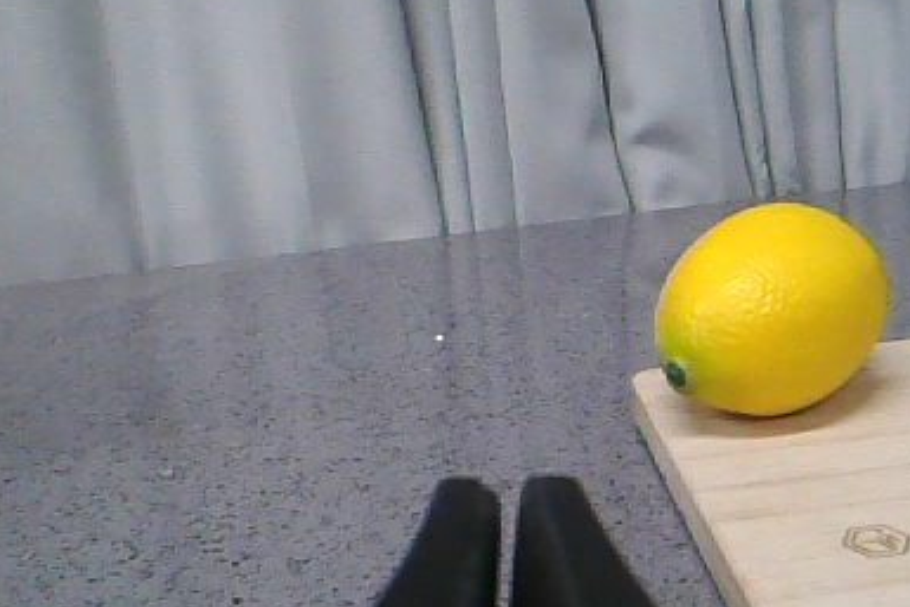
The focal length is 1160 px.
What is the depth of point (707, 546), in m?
0.327
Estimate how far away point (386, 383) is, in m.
0.501
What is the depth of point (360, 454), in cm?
43.4
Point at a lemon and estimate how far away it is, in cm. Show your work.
Pixel: (774, 310)
Endpoints: (723, 409), (823, 209)
Span in the image = sqrt((823 - 723)^2 + (409 - 209)^2) = 224 px
Actual span: about 7.6 cm
Distance from the camera = focal length * actual span / span in the image = 1160 * 7.6 / 224 = 39.4 cm
